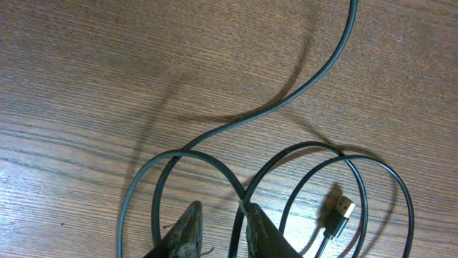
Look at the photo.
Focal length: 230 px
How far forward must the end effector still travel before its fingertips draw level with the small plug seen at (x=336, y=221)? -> ~6.0 cm
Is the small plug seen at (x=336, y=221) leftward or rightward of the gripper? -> right
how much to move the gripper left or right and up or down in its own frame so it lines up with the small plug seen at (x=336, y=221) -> right: 8.4 cm and down: 6.8 cm
